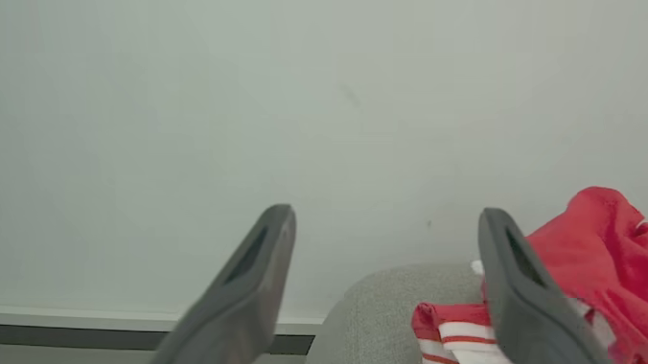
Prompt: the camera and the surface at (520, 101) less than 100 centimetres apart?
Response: Yes

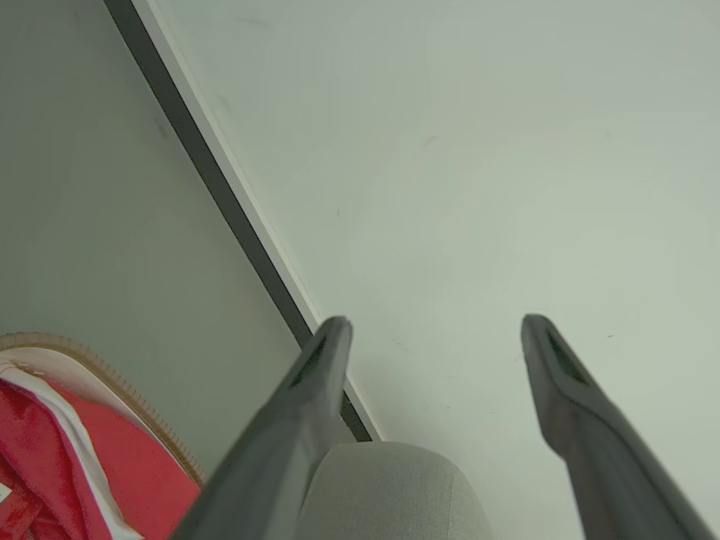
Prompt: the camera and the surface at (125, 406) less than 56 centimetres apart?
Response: Yes

